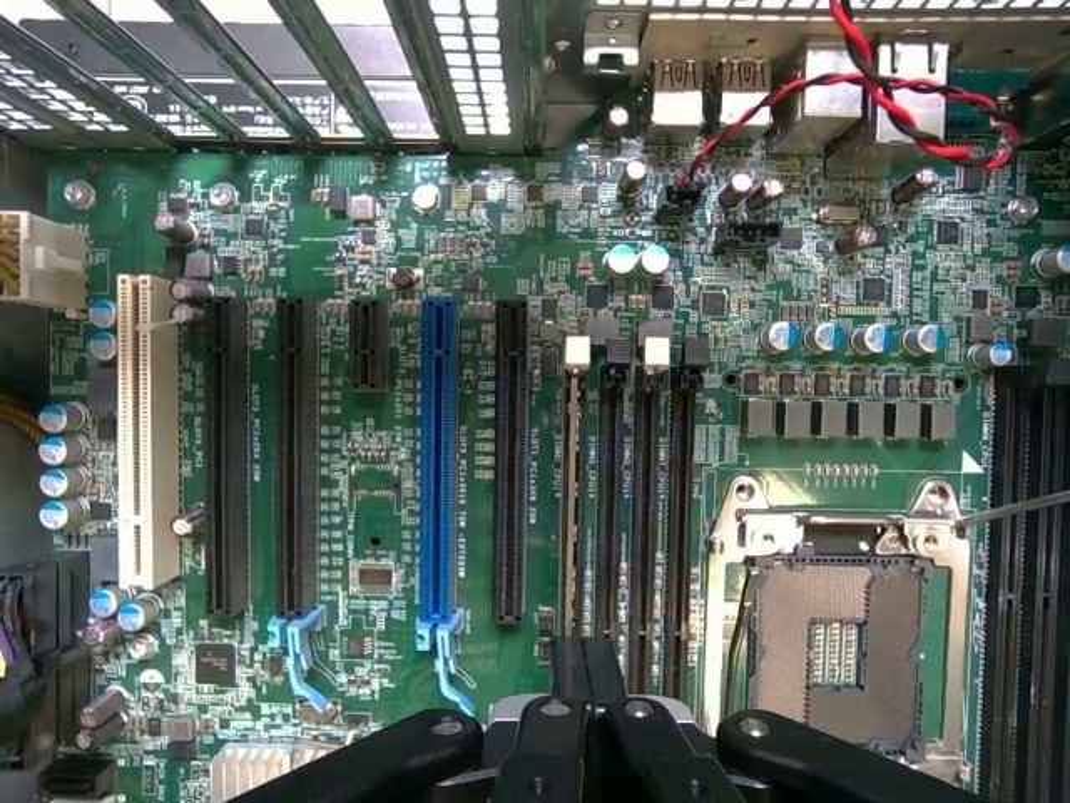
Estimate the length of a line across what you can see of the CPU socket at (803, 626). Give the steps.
Actual size ≈ 7.8 cm
Opposite edges: (704, 624), (967, 630)
Size in pixels = √((967 − 704)² + (630 − 624)²) = 263 px
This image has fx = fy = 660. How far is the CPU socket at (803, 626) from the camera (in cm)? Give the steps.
Distance = focal length × actual size ÷ size in pixels = 660 × 7.8 ÷ 263 = 19.6 cm
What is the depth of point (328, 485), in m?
0.193
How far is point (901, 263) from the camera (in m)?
0.189
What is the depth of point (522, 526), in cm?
19.1
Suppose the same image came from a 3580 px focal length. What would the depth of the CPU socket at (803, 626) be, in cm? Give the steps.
Distance = focal length × actual size ÷ size in pixels = 3580 × 7.8 ÷ 263 = 106.2 cm
